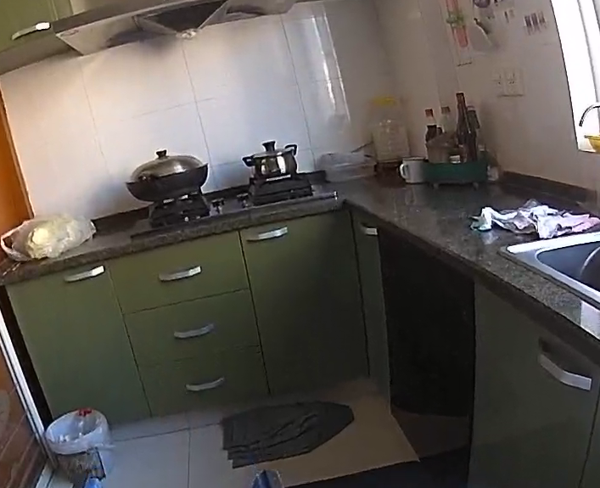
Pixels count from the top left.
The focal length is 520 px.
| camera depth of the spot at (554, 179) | 1.48 m |
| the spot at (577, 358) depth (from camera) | 0.66 m |
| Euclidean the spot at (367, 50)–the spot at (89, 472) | 2.14 m |
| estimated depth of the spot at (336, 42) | 2.29 m |
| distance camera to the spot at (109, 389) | 1.83 m |
